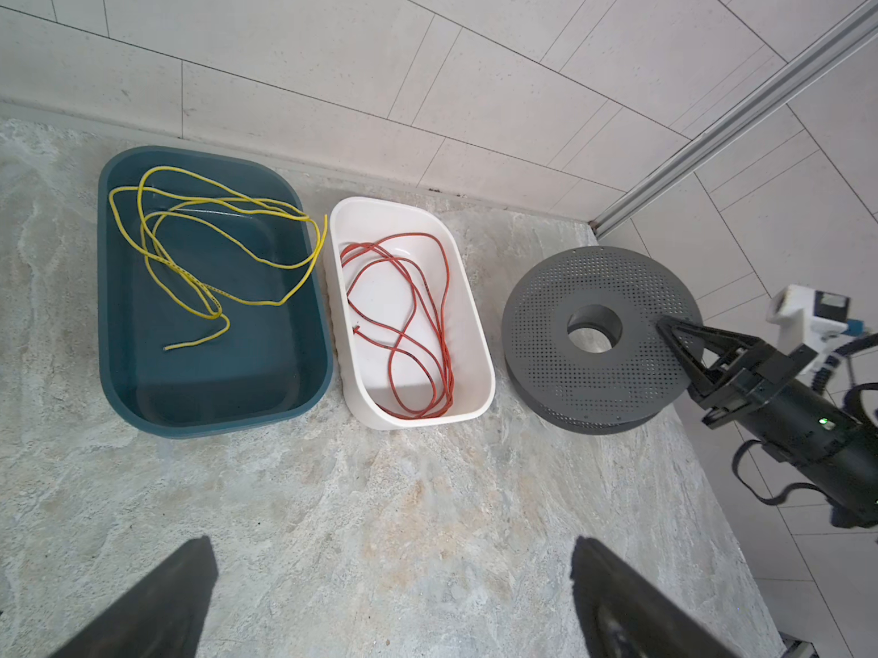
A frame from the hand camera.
Prompt: What is the fingertip distance to the spool located at <537, 336>?
(1) 0.739 meters
(2) 0.205 meters
(3) 0.108 meters
(4) 0.389 meters
Response: 4

